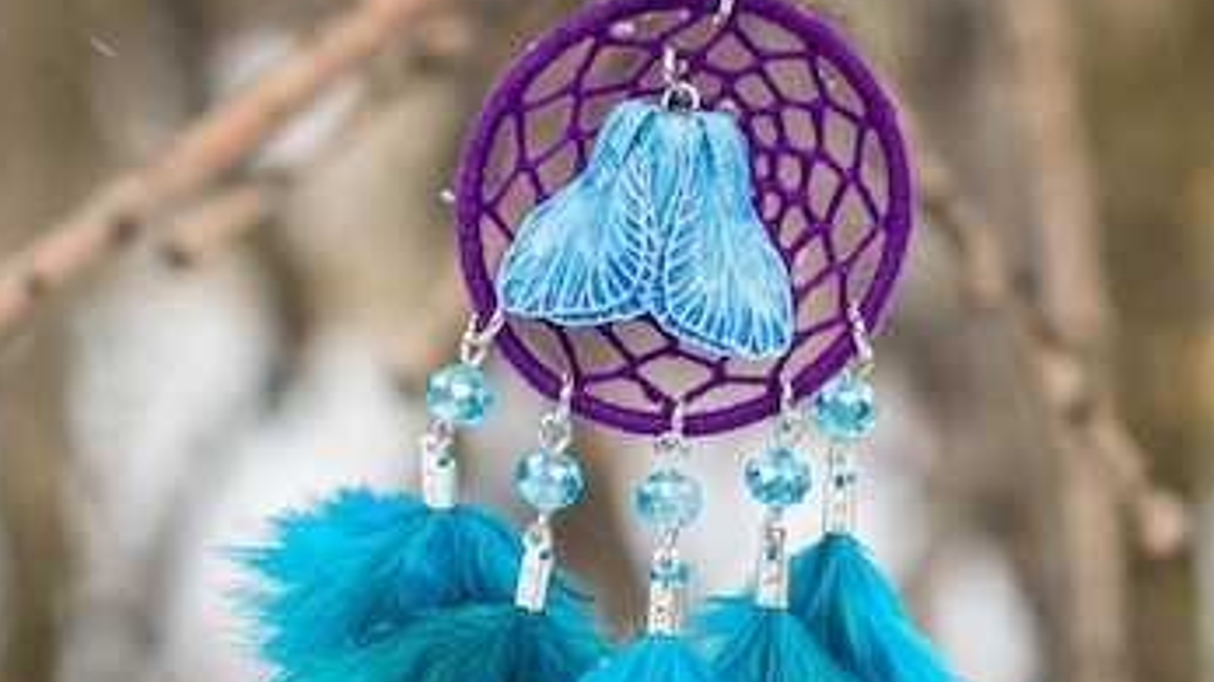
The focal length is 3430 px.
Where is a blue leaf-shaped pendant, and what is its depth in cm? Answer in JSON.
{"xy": [655, 239], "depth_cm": 28.4}
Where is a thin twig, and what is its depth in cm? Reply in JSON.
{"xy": [1047, 351], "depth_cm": 36.2}
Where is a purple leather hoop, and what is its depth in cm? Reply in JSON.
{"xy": [792, 190], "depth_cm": 31.5}
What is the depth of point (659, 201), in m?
0.29
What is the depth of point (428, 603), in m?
0.31
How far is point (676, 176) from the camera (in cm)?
28.9
